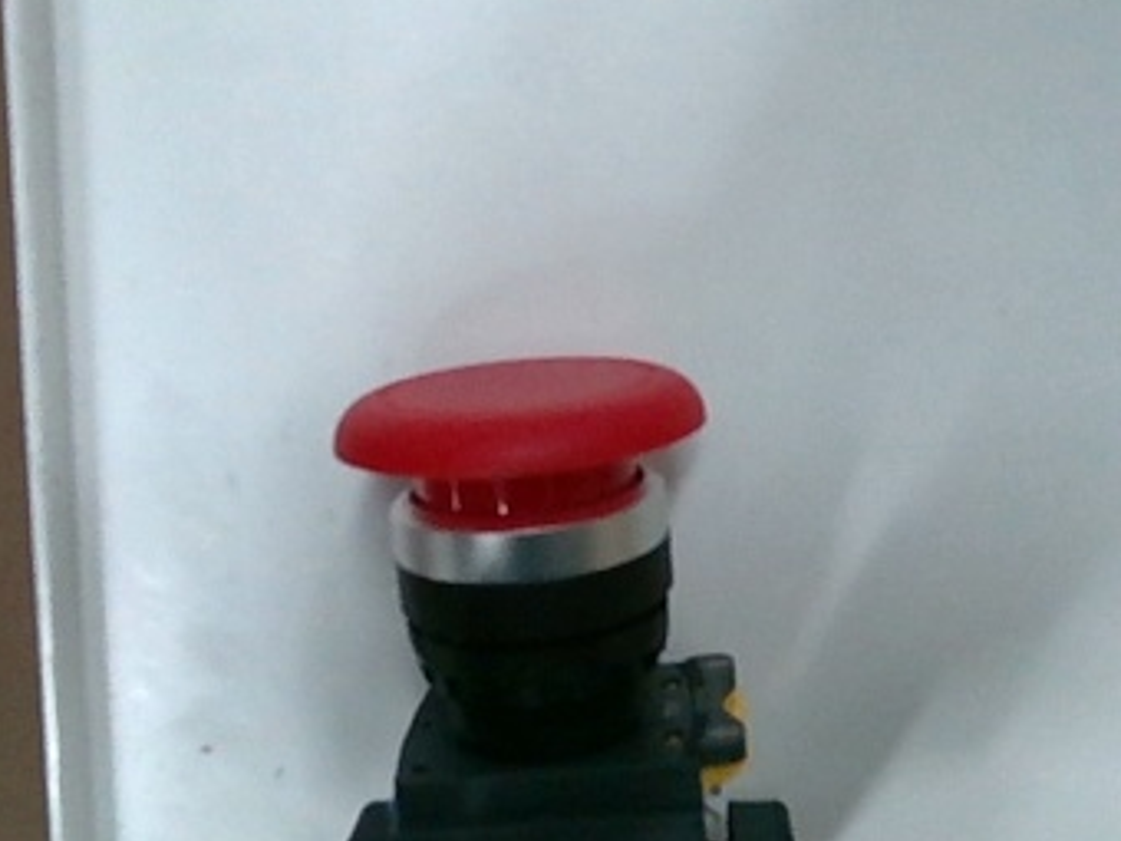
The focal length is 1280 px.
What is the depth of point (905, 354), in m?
0.193
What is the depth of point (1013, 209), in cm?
18.9
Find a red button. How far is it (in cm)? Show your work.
Pixel: (519, 427)
Opposite edges: (349, 459), (697, 427)
Size in the image = √((697 − 349)² + (459 − 427)²) = 349 px
Real size ≈ 3.8 cm
Distance = focal length × real size / size in the image = 1280 × 3.8 / 349 = 13.9 cm
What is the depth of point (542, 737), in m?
0.138
